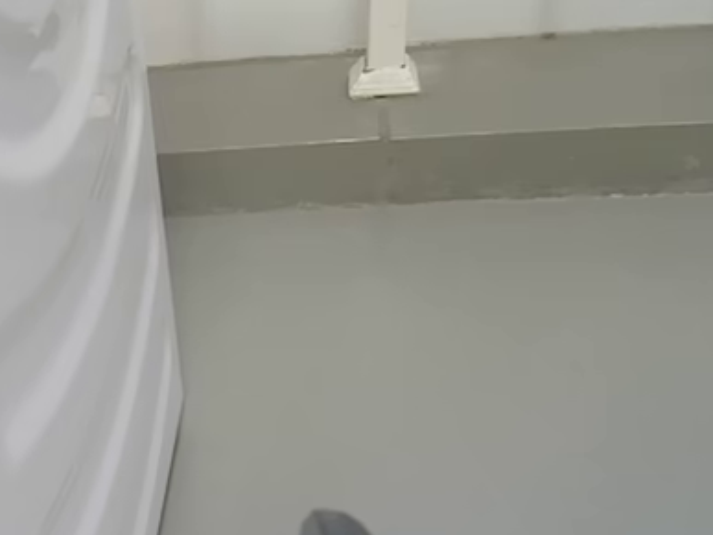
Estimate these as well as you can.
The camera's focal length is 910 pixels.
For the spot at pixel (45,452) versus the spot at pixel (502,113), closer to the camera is the spot at pixel (45,452).
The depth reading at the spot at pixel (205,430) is 26 inches.
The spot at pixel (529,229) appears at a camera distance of 36 inches.
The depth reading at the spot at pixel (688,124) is 36 inches.
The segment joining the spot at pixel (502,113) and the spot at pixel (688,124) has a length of 6 inches.
